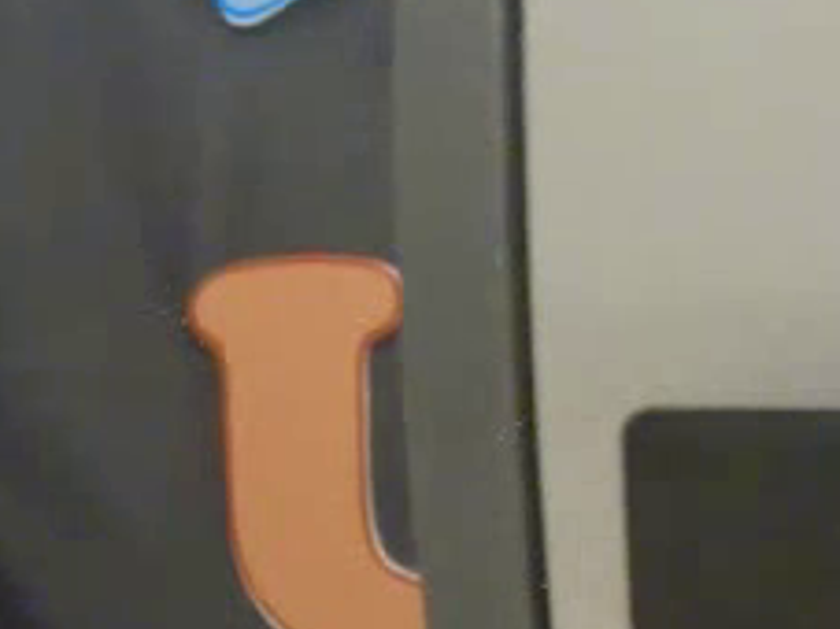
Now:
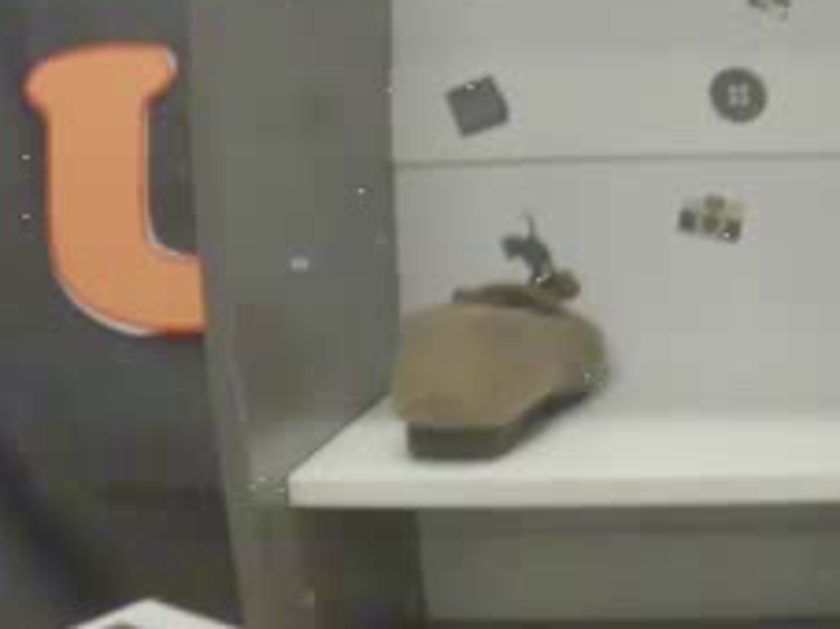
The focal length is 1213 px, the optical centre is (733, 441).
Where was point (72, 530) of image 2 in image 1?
out of view
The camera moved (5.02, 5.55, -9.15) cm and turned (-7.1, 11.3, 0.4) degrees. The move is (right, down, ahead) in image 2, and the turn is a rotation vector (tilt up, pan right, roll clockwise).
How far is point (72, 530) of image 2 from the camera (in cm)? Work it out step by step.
Match in image 1: out of view, so can't triangulate
Estimated depth: about 29.6 cm
